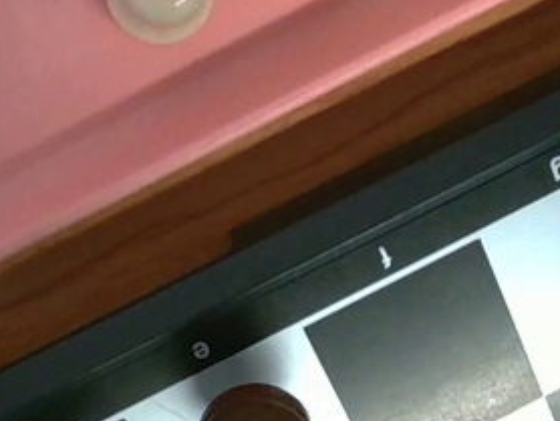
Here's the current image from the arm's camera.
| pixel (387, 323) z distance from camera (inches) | 5 |
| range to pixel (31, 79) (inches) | 5 |
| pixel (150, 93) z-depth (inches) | 5 |
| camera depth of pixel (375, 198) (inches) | 5 |
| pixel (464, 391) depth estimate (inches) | 5 |
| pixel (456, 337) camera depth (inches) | 5 |
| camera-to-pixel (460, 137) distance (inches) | 5 |
